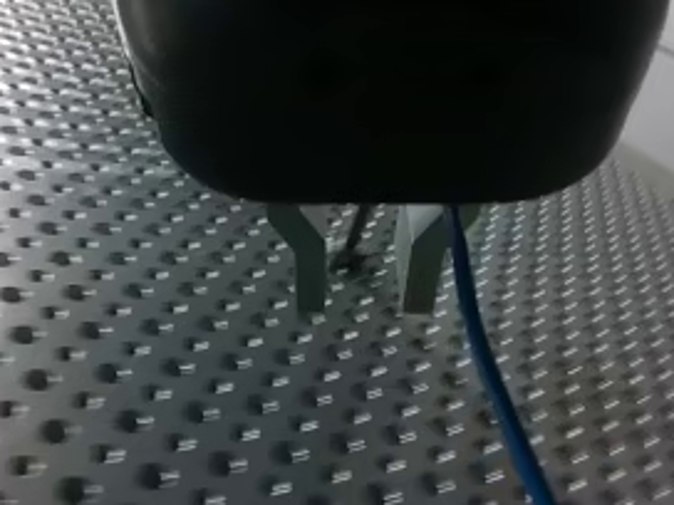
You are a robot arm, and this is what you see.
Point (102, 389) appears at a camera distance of 0.21 m.
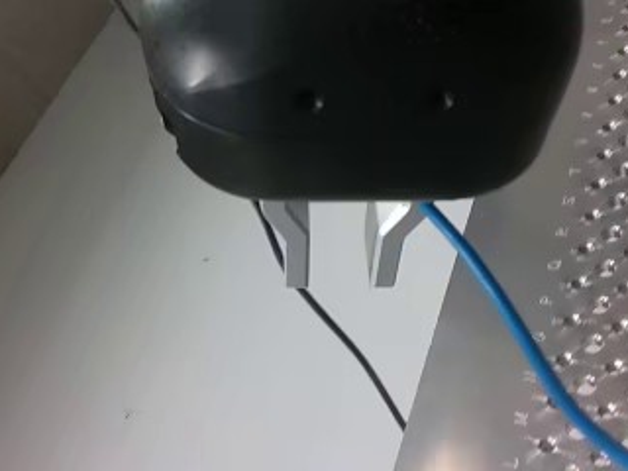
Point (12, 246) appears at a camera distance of 1.92 m.
